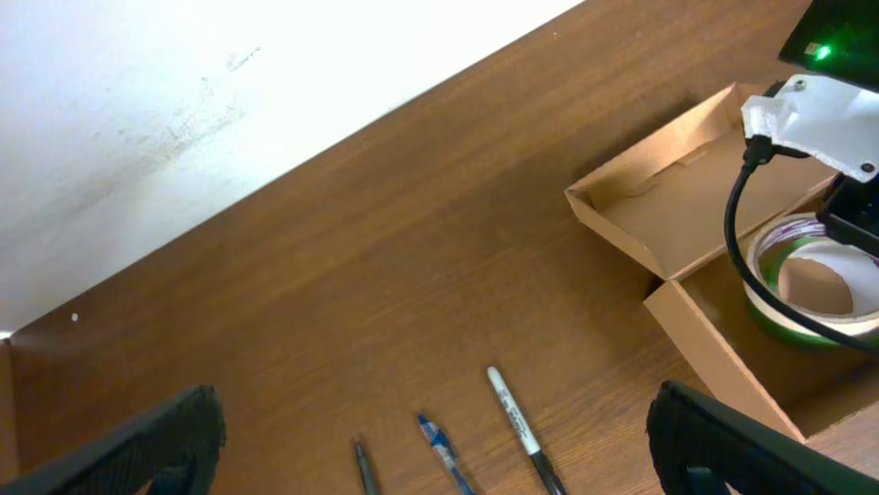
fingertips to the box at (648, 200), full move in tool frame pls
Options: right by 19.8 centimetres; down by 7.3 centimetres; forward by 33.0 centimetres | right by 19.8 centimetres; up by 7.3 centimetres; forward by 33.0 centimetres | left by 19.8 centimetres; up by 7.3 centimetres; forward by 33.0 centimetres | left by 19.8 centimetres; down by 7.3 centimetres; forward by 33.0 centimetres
right by 19.8 centimetres; down by 7.3 centimetres; forward by 33.0 centimetres

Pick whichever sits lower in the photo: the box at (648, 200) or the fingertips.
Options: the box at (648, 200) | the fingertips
the fingertips

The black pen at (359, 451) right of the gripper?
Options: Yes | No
No

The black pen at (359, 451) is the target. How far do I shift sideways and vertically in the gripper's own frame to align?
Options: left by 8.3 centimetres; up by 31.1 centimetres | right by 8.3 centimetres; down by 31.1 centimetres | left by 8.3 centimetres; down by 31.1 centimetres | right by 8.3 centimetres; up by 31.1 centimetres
left by 8.3 centimetres; down by 31.1 centimetres

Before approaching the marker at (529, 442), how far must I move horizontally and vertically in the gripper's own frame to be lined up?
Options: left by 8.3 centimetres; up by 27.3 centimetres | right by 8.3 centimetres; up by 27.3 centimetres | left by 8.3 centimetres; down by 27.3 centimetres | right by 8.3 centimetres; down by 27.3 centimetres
right by 8.3 centimetres; down by 27.3 centimetres

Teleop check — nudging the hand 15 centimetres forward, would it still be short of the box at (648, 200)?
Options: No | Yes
Yes

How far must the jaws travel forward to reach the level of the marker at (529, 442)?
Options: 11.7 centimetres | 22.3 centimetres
22.3 centimetres

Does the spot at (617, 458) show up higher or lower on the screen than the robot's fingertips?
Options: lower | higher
lower

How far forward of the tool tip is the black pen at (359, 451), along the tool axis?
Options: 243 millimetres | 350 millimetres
243 millimetres

